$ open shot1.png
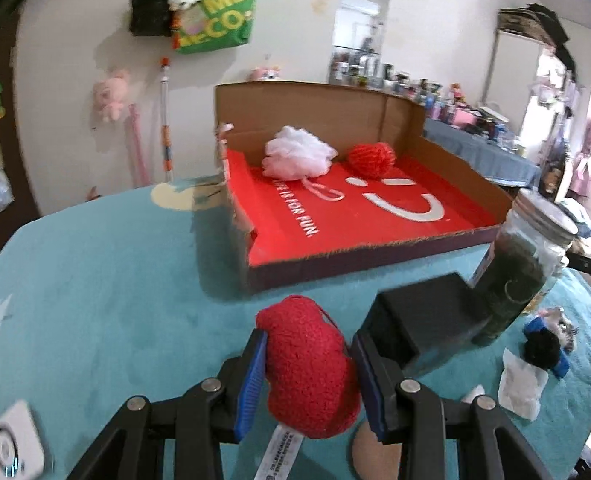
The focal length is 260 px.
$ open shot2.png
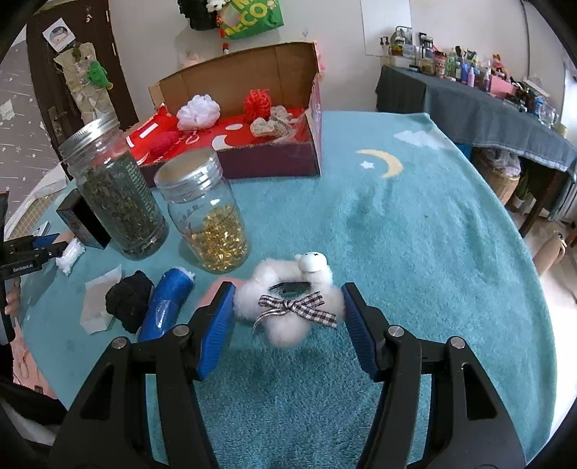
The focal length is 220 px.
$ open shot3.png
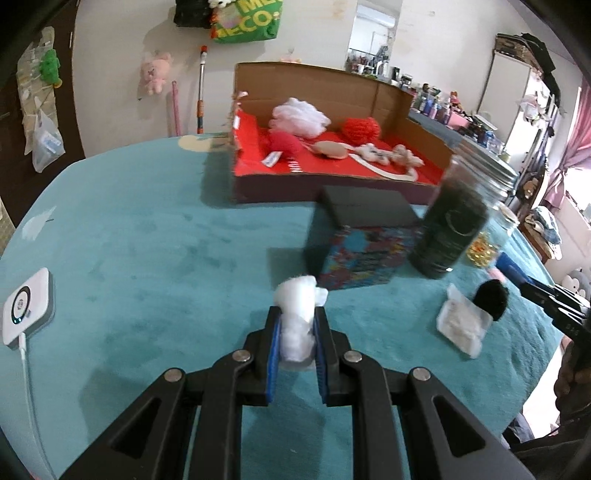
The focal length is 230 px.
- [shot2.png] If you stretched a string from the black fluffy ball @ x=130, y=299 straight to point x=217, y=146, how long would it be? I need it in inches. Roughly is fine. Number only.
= 10
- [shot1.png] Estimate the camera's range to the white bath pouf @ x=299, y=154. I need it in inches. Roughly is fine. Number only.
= 13
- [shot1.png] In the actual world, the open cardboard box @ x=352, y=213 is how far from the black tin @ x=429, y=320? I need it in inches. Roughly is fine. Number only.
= 8
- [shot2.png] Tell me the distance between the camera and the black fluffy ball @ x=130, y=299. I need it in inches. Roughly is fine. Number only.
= 4
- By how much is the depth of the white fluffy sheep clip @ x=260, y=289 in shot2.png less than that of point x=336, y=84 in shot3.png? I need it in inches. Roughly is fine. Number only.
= 9
